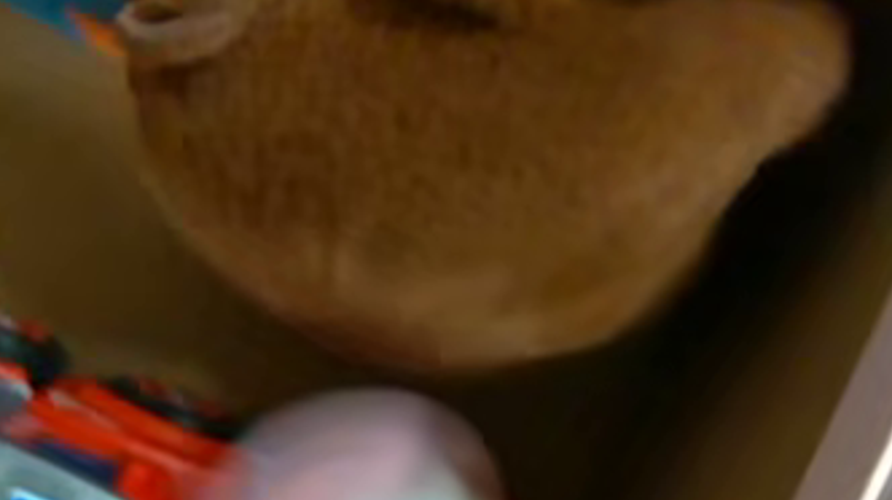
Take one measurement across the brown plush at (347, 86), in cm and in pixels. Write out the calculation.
Physical size: about 10.2 cm
Edge pixels: (132, 4), (714, 226)
Apparent size = sqrt((714 - 132)^2 + (226 - 4)^2) = 623 px
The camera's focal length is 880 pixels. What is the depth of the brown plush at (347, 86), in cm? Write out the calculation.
Distance = focal length * physical size / apparent size = 880 * 10.2 / 623 = 14.4 cm
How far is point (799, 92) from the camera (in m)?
0.134
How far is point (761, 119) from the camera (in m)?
0.134
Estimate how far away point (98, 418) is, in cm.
15.8
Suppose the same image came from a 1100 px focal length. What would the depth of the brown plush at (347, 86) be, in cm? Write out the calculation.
Distance = focal length * physical size / apparent size = 1100 * 10.2 / 623 = 18.0 cm
